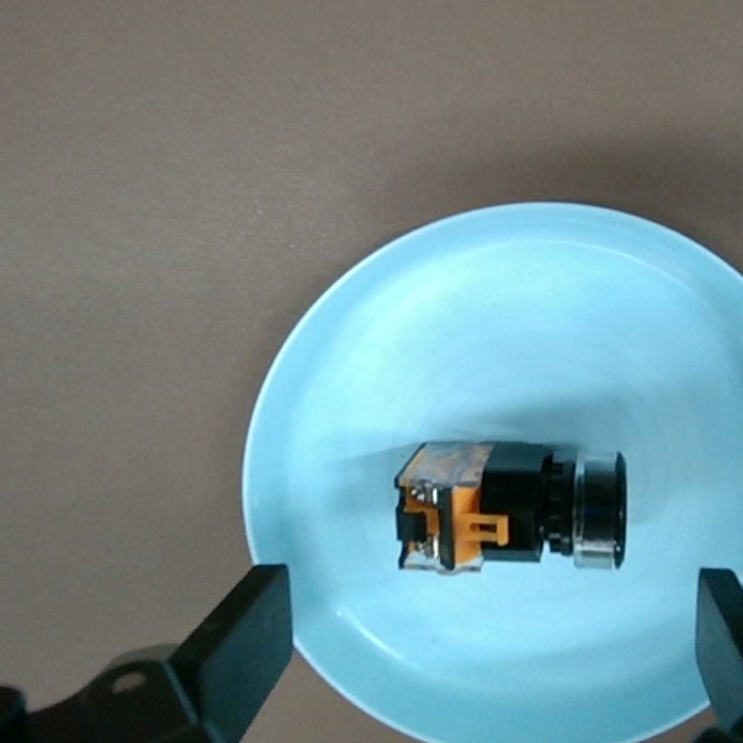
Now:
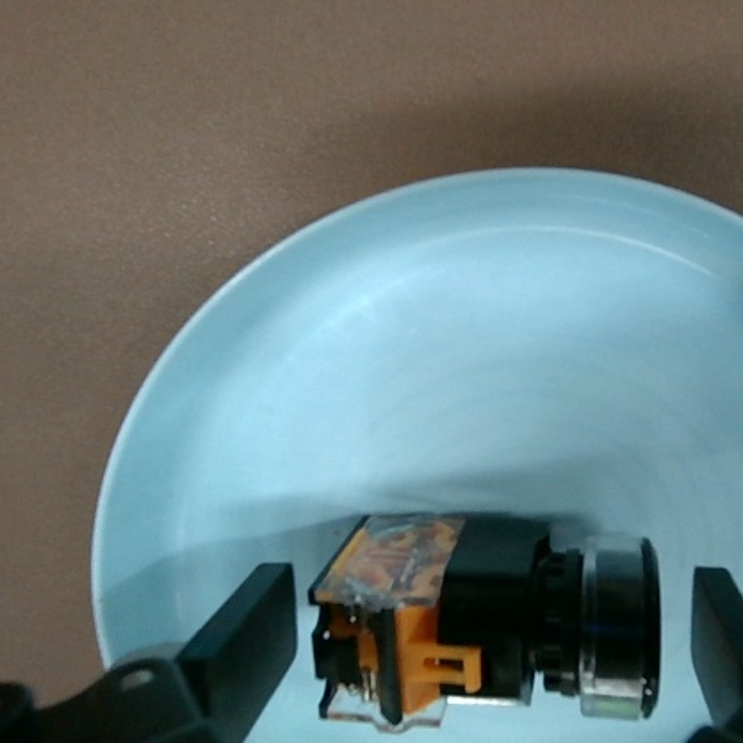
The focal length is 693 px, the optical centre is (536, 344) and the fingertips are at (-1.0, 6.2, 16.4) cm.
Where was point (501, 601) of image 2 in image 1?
[521, 487]
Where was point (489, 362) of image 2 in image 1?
[512, 334]
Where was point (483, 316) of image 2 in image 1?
[508, 302]
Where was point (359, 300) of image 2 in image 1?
[422, 291]
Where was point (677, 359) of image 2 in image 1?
[644, 334]
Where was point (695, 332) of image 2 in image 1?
[657, 315]
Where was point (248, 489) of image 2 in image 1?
[342, 423]
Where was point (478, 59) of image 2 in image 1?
[505, 127]
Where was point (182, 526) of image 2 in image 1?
[297, 451]
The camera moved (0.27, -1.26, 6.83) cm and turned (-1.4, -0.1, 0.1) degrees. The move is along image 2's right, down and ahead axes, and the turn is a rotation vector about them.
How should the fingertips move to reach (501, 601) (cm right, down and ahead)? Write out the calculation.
Same point in image 1: (521, 487)
Lens distortion: small
With the camera's turn undone = (521, 487) rotated by (1.4, 0.1, -0.1) degrees = (523, 469)
Disparity in y = 469 − 601 = -132 px
Pixels from centre = 469 − 344 = 125 px
Depth = (focal length × move down − pixels from centre × move ahead) ÷ disparity = (693 × (-1.26) − 125 × 6.83) ÷ (-132) = (-873.18 − 853.75) ÷ (-132) = -1726.93 ÷ (-132) = 13.1 cm
Right of the camera = (x − centre x) × depth ÷ focal length = (501 − 536) × 13.1 ÷ 693 = -0.7 cm
Down from the camera = (y − centre y) × depth ÷ focal length = (601 − 344) × 13.1 ÷ 693 = 4.9 cm
From the fingertips = (right, down, depth) − fingertips = (-0.7, 4.9, 13.1) − (-1.0, 6.2, 16.4) = (0.3, -1.3, -3.3) cm
Between the fingers? maybe
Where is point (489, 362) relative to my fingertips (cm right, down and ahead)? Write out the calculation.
Same point in image 1: (512, 334)
Lens distortion: small
With the camera's turn undone = (512, 334) rotated by (1.4, 0.1, -0.1) degrees = (513, 317)
Disparity in y = 317 − 362 = -45 px
Pixels from centre = 317 − 344 = -27 px
Depth = (focal length × move down − pixels from centre × move ahead) ÷ disparity = (693 × (-1.26) − (-27) × 6.83) ÷ (-45) = (-873.18 − (-184.41)) ÷ (-45) = -688.77 ÷ (-45) = 15.3 cm
Right of the camera = (x − centre x) × depth ÷ focal length = (489 − 536) × 15.3 ÷ 693 = -1.0 cm
Down from the camera = (y − centre y) × depth ÷ focal length = (362 − 344) × 15.3 ÷ 693 = 0.4 cm
From the fingertips = (right, down, depth) − fingertips = (-1.0, 0.4, 15.3) − (-1.0, 6.2, 16.4) = (0.0, -5.8, -1.1) cm
Between the fingers? no
